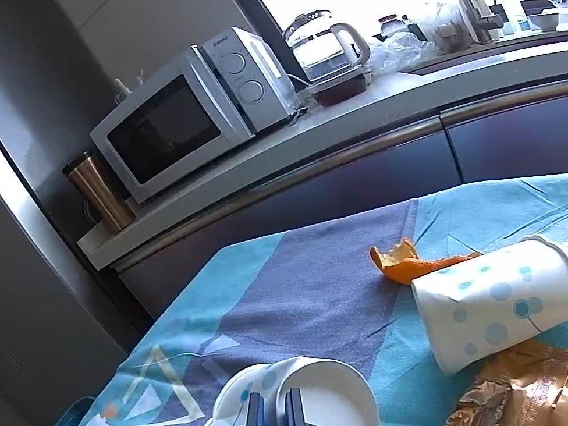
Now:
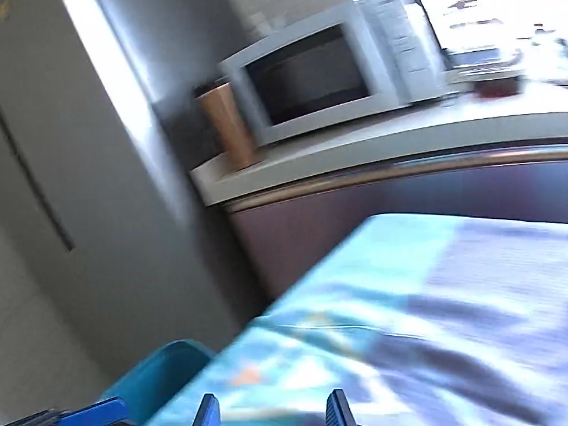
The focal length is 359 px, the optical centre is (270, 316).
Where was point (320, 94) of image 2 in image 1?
[178, 144]
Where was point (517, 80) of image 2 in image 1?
[362, 78]
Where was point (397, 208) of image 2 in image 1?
[256, 232]
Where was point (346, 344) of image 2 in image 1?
[171, 372]
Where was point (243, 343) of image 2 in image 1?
[108, 388]
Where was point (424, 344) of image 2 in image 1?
[225, 357]
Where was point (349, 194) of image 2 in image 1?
[210, 233]
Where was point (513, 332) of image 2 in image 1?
[305, 326]
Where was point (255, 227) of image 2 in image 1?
[142, 280]
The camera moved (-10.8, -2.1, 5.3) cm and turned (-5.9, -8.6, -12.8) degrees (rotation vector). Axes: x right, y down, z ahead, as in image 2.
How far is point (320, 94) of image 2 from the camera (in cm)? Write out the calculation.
Match in image 1: (178, 144)
Lens distortion: too large to triangulate
Depth: about 65.1 cm
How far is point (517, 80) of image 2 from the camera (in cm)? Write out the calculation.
Match in image 1: (362, 78)
Lens distortion: too large to triangulate
Depth: about 46.8 cm
